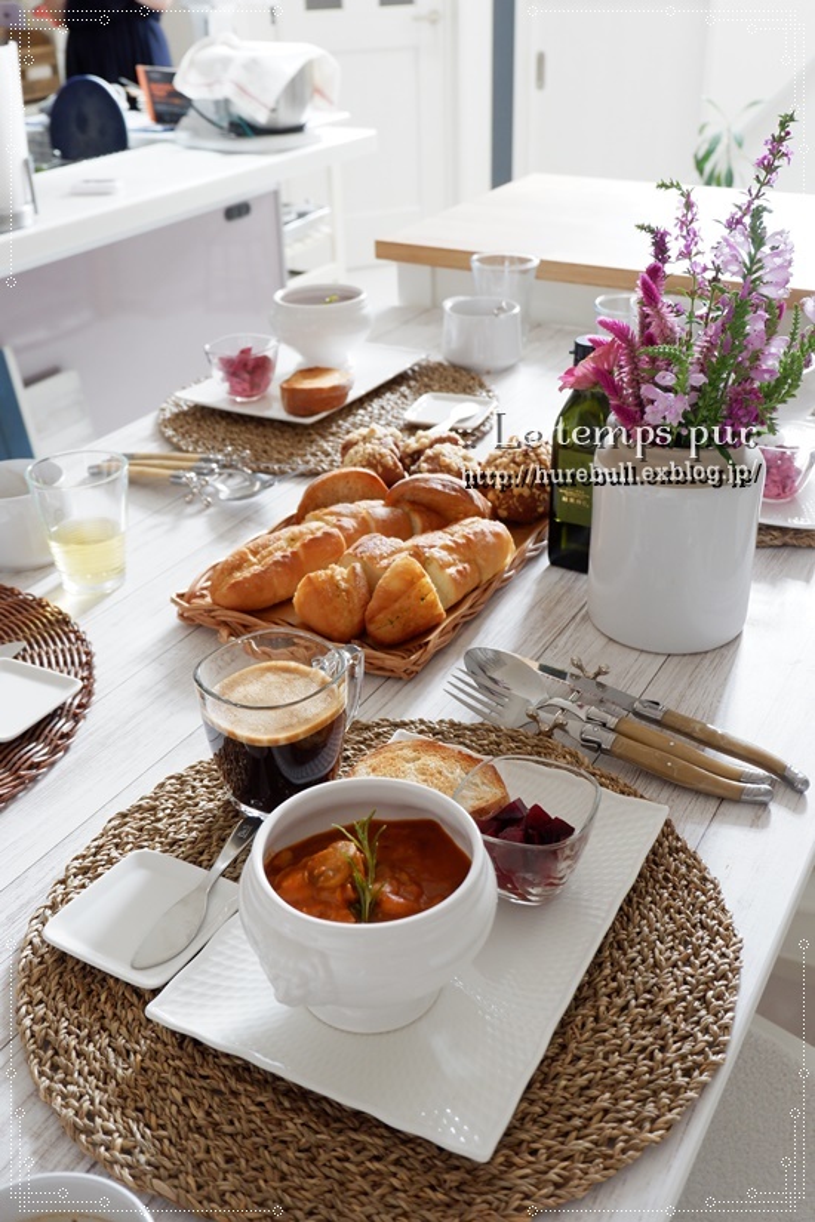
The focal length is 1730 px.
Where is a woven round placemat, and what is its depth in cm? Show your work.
Pixel: (326, 1142)
Endpoints: (30, 1065), (729, 1030)
Size in the image = sqrt((729 - 30)^2 + (1065 - 1030)^2) = 700 px
Actual size: about 36.4 cm
Depth = focal length * actual size / size in the image = 1730 * 36.4 / 700 = 90.0 cm
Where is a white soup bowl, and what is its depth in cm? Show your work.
Pixel: (366, 951)
Endpoints: (328, 1022), (414, 785)
Size in the image = sqrt((414 - 328)^2 + (1022 - 785)^2) = 252 px
Actual size: about 12.6 cm
Depth = focal length * actual size / size in the image = 1730 * 12.6 / 252 = 86.5 cm
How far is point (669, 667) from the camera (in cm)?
124.3
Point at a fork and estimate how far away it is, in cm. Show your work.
Pixel: (611, 738)
Endpoints: (448, 682), (771, 794)
Size in the image = sqrt((771 - 448)^2 + (794 - 682)^2) = 342 px
Actual size: about 22.4 cm
Depth = focal length * actual size / size in the image = 1730 * 22.4 / 342 = 113.3 cm
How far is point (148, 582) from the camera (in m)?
1.402
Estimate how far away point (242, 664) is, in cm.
109.7
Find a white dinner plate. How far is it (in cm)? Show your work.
Pixel: (458, 1030)
Endpoints: (174, 1030), (663, 821)
Size in the image = sqrt((663 - 174)^2 + (1030 - 821)^2) = 532 px
Actual size: about 28.2 cm
Depth = focal length * actual size / size in the image = 1730 * 28.2 / 532 = 91.7 cm
